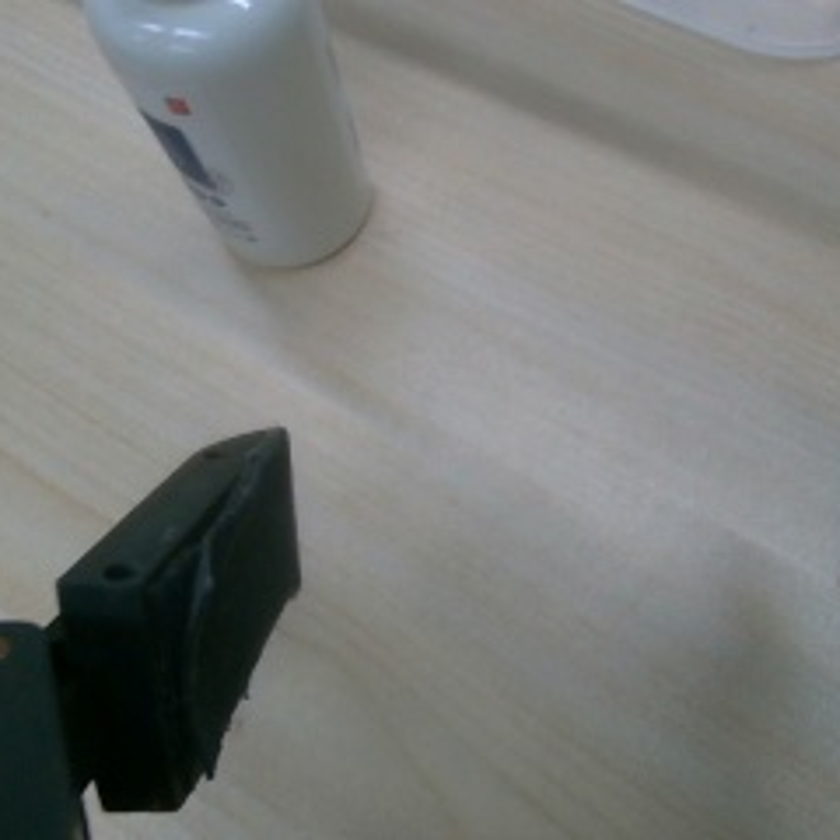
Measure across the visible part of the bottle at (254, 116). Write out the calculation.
Real size ≈ 2.9 cm
Edge pixels: (162, 142), (345, 92)
Size in the image = √((345 - 162)² + (142 - 92)²) = 190 px
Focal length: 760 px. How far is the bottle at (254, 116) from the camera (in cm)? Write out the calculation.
Depth = focal length · real size / size in the image = 760 · 2.9 / 190 = 11.6 cm
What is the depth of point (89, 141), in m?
0.16
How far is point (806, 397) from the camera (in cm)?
13.0
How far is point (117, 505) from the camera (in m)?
0.13
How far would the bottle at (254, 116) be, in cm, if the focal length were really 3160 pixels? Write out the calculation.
Depth = focal length · real size / size in the image = 3160 · 2.9 / 190 = 48.2 cm
